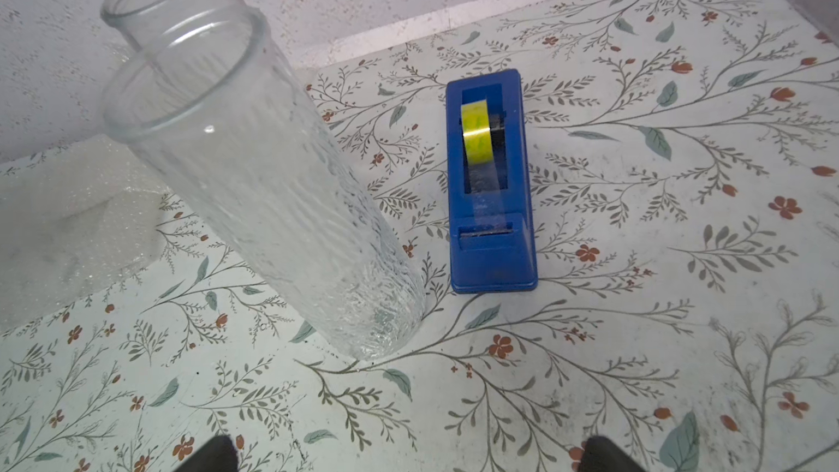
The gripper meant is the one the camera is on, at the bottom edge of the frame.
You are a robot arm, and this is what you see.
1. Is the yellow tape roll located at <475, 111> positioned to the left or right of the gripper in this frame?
The answer is right.
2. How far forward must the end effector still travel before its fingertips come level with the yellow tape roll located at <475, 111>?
205 millimeters forward.
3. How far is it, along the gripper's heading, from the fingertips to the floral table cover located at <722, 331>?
Roughly 115 millimeters.
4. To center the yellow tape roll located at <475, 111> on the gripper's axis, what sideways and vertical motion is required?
You'd move 42 millimeters right and 56 millimeters up.
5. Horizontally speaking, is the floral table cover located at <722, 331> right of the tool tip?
Yes
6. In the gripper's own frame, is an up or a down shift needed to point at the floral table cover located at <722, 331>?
You'd move down.
